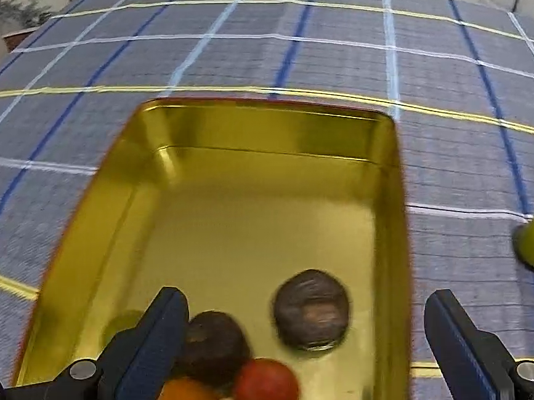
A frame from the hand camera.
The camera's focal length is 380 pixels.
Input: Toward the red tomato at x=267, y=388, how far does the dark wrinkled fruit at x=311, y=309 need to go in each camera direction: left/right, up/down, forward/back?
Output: 20 millimeters left, 30 millimeters down and 24 millimeters back.
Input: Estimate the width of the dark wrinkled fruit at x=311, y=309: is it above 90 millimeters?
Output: No.
